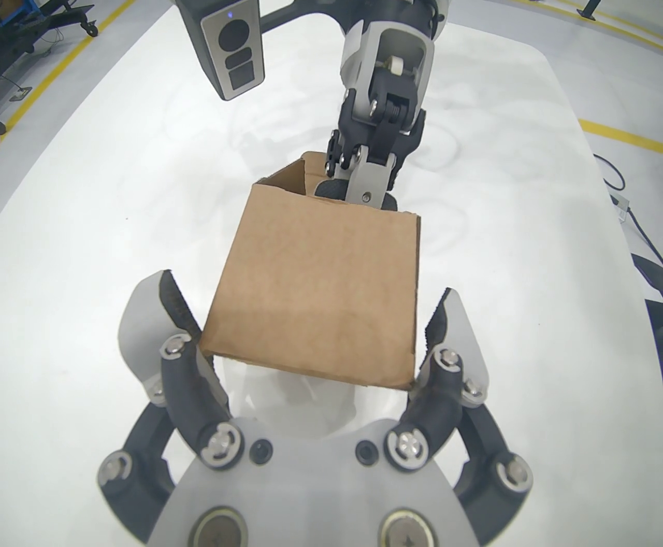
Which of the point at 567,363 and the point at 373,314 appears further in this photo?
the point at 567,363

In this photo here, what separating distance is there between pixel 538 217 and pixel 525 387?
0.160m

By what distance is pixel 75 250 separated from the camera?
0.619 ft

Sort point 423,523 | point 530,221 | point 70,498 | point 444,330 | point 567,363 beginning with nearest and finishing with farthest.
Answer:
point 423,523, point 444,330, point 70,498, point 567,363, point 530,221

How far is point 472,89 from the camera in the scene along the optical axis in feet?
0.966

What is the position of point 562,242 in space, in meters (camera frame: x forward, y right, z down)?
(0.214, 0.225, -0.033)

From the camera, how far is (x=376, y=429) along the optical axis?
0.200 feet

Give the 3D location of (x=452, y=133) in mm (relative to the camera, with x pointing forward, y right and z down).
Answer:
(260, 147, -156)

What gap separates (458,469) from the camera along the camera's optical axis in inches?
5.70

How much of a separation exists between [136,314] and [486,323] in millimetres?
214

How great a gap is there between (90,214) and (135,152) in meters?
0.074

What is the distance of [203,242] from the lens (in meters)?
0.197

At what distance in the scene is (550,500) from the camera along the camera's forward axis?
0.137 meters

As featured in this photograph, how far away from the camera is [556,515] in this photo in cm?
13.4

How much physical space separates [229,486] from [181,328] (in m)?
0.053

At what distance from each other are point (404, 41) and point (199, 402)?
185mm

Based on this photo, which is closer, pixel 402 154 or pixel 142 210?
pixel 402 154

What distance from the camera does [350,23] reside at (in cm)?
15.4

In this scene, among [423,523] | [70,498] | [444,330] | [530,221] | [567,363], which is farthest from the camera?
[530,221]

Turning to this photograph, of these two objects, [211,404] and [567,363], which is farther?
[567,363]

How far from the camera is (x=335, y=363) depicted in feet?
0.299

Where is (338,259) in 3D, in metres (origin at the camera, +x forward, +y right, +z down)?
(0.106, 0.009, -0.008)

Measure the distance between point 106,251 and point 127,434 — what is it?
0.135 metres
